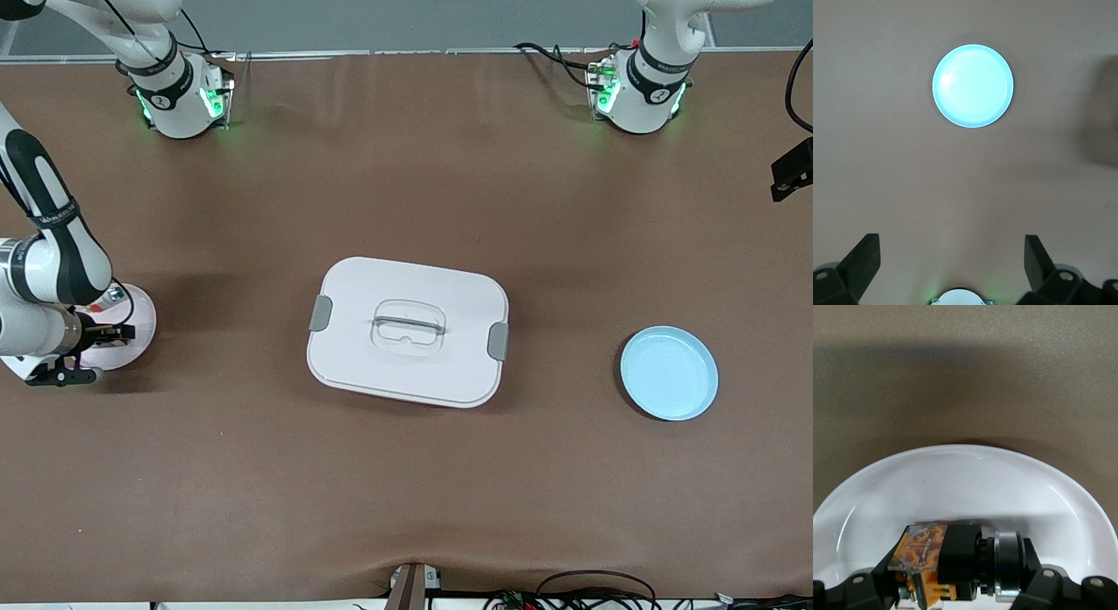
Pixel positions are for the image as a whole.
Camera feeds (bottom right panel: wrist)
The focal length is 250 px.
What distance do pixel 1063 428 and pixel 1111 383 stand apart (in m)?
0.031

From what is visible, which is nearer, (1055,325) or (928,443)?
(1055,325)

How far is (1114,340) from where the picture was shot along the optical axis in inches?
4.35

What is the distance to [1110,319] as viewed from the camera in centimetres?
10.8

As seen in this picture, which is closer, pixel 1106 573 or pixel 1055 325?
pixel 1055 325

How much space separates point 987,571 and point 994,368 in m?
0.098

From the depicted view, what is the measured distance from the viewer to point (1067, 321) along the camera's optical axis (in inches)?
4.28

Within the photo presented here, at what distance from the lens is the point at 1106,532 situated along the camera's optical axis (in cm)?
13.3

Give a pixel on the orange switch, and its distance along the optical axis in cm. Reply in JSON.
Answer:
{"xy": [941, 559], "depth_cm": 11.6}

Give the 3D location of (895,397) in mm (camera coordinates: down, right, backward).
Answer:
(-30, -35, -124)

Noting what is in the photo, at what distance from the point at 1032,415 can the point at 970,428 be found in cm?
3.3

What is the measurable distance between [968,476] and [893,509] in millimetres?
49

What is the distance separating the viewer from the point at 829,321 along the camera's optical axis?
0.372ft

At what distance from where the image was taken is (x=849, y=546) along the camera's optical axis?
152mm

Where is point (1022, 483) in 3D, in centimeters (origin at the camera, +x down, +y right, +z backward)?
(1.4, 3.1, -13.3)

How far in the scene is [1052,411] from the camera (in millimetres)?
124

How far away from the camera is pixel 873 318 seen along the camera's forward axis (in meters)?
0.112
